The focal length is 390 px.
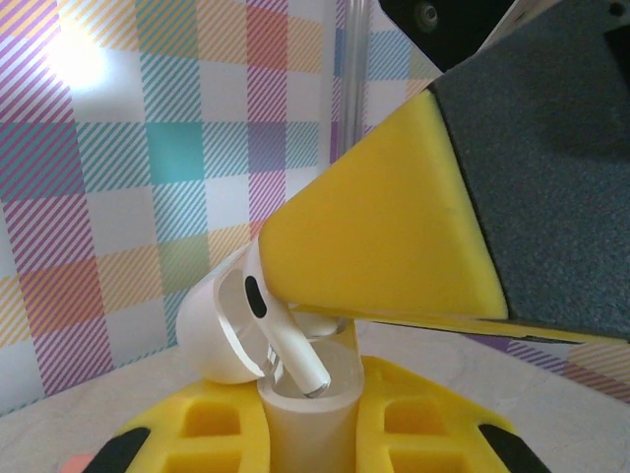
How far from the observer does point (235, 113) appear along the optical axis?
2.077 feet

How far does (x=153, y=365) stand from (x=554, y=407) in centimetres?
56.0

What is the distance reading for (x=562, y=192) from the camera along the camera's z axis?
0.052 meters

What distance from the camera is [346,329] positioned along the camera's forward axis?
76 mm

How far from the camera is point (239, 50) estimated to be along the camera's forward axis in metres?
0.609

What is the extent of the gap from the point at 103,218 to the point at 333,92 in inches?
19.68

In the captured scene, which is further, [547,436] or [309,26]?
[309,26]

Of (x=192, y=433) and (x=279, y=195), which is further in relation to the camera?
(x=279, y=195)

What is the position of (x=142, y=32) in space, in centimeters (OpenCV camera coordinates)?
(-21.9, -26.9, 50.1)

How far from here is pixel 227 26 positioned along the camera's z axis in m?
0.584

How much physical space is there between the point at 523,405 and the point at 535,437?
55 millimetres

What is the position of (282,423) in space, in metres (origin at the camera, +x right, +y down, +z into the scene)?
(-0.005, 0.032, 0.065)

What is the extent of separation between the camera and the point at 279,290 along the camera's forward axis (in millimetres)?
68

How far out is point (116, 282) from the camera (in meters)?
0.551

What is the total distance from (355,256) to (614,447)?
0.576 metres

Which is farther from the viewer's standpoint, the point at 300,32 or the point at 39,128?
the point at 300,32

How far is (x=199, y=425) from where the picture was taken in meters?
0.067

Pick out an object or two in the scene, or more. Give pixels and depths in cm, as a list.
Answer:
- white earbud (286, 340): 6.8 cm
- open charging case (212, 336): 6.5 cm
